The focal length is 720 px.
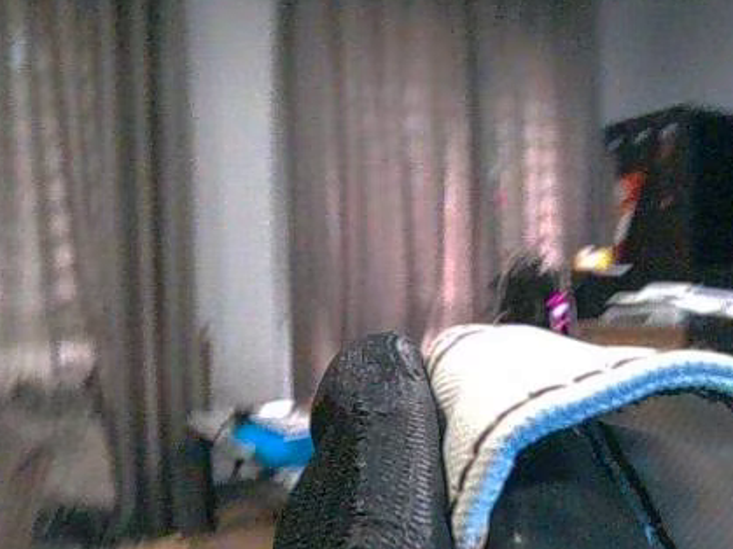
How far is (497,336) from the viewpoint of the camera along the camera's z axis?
0.089m

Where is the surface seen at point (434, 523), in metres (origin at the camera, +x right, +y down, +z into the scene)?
(0.006, 0.021, 0.058)

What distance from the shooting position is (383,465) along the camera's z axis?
2.49 inches

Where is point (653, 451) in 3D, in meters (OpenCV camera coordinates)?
(0.035, 0.022, 0.086)

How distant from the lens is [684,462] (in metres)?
0.083

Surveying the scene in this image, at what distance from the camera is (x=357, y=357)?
9.1 cm

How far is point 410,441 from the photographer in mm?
67

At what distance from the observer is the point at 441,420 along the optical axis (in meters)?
0.072

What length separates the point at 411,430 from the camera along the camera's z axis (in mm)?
69

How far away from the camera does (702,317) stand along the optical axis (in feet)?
3.412

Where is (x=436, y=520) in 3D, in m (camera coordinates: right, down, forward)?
(0.006, 0.021, 0.058)

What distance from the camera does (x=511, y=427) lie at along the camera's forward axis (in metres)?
0.063
